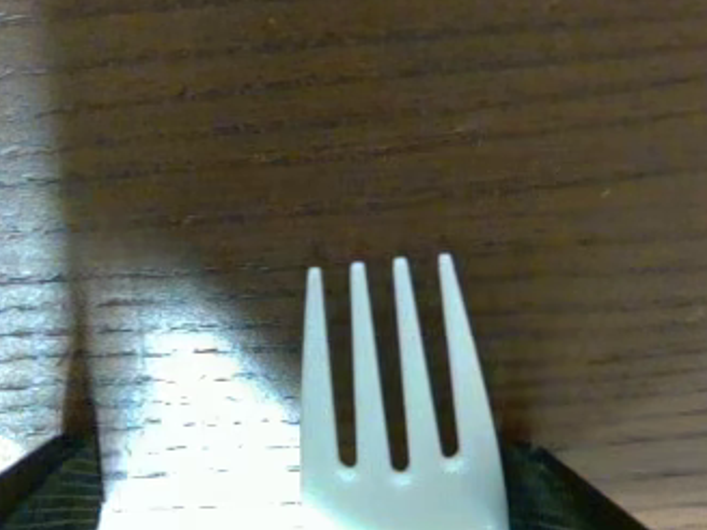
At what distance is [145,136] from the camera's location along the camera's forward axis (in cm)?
7.8

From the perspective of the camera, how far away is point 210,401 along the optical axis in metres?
0.093

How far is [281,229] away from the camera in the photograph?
83mm

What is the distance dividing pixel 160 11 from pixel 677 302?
2.79 inches

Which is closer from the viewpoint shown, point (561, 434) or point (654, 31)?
point (654, 31)

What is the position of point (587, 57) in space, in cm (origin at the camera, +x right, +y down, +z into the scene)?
(2.5, -2.3, 7.8)

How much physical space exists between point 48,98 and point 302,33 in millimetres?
29

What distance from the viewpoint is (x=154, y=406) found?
0.303ft

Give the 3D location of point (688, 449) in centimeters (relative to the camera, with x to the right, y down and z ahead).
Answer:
(4.5, 2.5, 10.0)

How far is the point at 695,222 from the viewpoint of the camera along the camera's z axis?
8.6 centimetres

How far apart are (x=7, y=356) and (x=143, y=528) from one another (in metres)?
0.033

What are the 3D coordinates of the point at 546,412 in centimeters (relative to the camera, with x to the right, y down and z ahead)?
(2.5, 2.0, 9.6)

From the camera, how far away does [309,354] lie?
90 millimetres

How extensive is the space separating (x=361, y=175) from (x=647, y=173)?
0.033 metres

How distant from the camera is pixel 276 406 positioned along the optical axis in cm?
9.3

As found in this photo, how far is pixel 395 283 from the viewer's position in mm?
87

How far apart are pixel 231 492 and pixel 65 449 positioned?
2.5cm

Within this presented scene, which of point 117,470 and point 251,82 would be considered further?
point 117,470

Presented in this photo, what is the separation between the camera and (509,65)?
0.254 feet

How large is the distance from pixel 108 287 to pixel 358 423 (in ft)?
0.116
